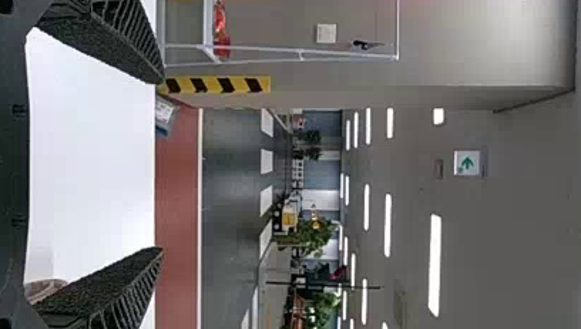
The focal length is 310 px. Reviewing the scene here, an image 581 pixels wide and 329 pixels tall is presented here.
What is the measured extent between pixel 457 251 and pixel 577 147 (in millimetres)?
1856

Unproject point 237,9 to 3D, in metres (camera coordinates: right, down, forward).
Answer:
(-0.358, -1.040, 2.055)

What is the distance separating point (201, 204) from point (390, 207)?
4.23 m

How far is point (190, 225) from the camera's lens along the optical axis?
2.95m

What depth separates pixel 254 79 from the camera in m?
2.05

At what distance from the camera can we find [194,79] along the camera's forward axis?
208.0cm

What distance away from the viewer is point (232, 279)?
14.923 feet

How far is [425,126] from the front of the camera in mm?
4459

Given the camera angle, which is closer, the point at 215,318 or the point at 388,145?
the point at 215,318

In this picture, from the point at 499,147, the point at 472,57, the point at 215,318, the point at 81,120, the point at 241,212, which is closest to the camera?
the point at 81,120

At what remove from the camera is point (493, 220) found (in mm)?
2729

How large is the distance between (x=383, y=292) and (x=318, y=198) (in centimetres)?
518.4

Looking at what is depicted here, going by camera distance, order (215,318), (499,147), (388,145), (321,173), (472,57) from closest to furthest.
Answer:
1. (472,57)
2. (499,147)
3. (215,318)
4. (388,145)
5. (321,173)

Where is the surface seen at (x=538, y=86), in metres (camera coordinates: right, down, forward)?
(1.549, -0.489, 1.919)

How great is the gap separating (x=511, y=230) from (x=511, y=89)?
1194 mm

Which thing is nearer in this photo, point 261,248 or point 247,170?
point 247,170

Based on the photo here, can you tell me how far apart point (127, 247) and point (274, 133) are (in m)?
8.48

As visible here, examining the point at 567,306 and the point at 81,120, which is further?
the point at 567,306

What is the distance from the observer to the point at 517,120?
2.43 m

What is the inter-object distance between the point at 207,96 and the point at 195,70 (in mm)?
327

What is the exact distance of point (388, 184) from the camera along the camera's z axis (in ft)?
21.46

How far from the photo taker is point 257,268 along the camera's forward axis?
6379 mm

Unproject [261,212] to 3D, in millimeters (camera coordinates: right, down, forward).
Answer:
(-651, 1078, 6861)
